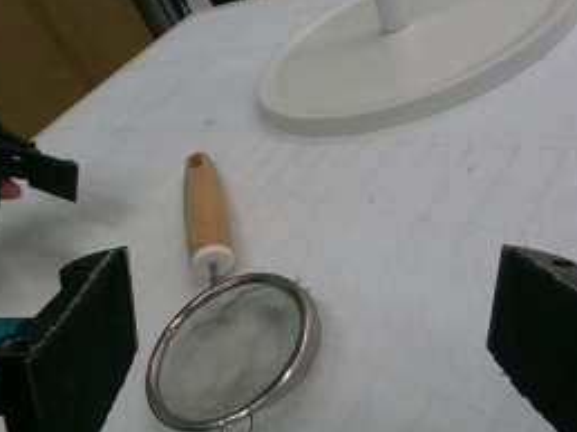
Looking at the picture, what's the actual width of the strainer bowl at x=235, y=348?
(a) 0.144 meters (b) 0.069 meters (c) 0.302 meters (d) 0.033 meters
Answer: b
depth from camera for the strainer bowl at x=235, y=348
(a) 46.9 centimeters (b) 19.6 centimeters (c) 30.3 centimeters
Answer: b
